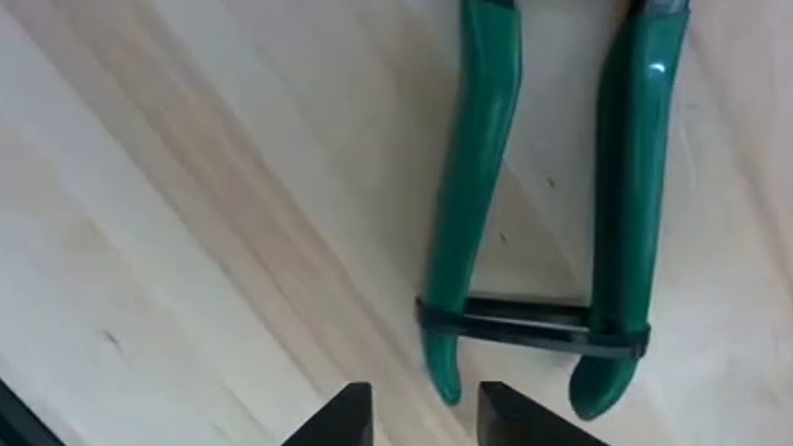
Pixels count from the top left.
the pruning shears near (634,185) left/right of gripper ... right
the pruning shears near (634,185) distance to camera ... 5 inches
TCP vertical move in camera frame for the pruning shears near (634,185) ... up
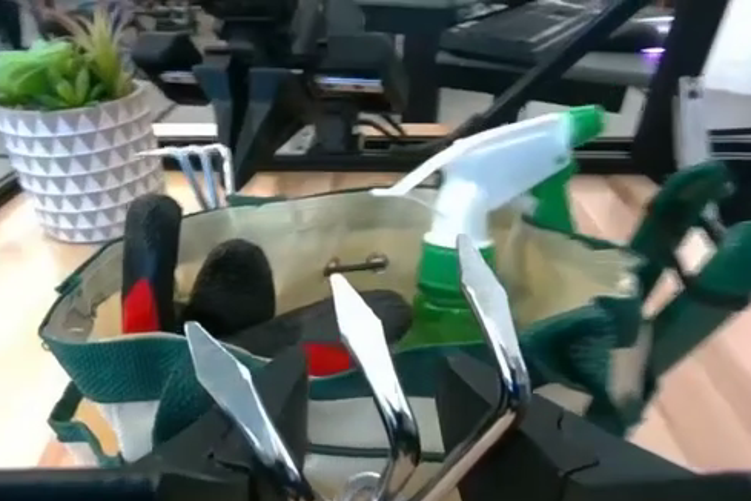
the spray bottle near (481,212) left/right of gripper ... right
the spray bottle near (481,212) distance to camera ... 8 inches
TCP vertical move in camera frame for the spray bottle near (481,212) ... up
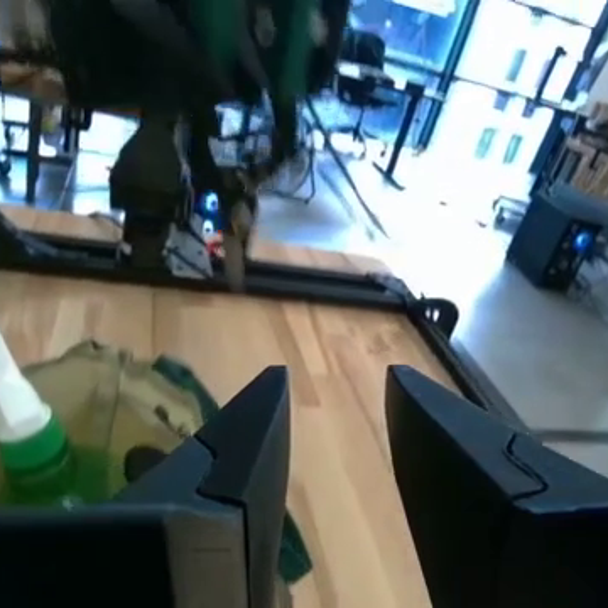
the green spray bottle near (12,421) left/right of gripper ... left
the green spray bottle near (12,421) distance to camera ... 10 inches
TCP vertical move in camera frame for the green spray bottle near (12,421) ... down
